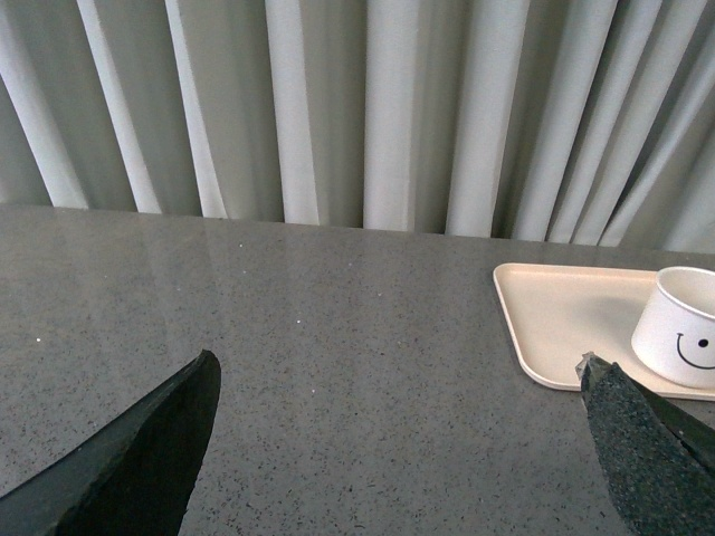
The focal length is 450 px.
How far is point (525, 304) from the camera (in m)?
0.54
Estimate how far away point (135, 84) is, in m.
0.62
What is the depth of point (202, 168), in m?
0.67
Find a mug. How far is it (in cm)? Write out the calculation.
Location: (674, 335)
Edge pixels: (673, 267), (673, 381)
Size in the image = 381 - 267 = 114 px
Real size ≈ 11.0 cm
Depth = focal length × real size / size in the image = 450 × 11.0 / 114 = 43.4 cm
